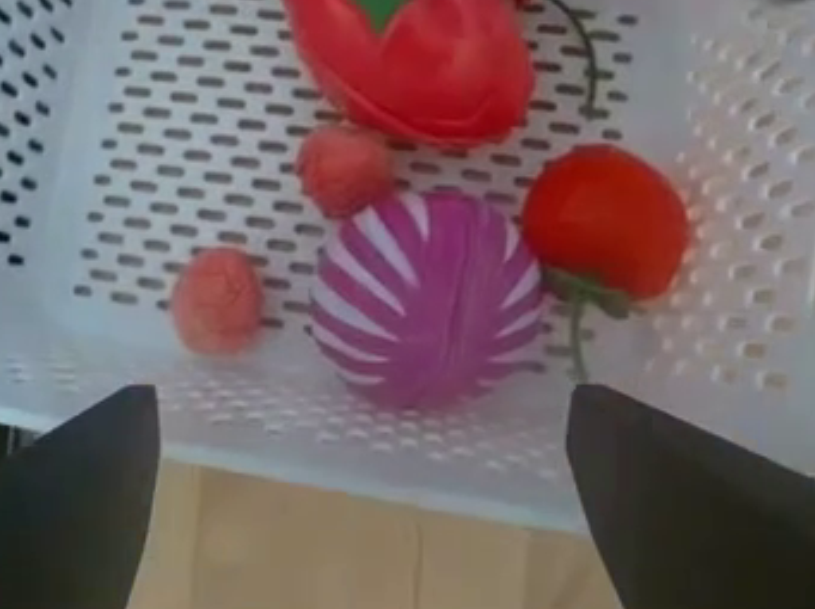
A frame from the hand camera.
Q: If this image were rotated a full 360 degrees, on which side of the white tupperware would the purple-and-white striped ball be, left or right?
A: left
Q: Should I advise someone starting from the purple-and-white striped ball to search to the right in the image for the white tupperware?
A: yes
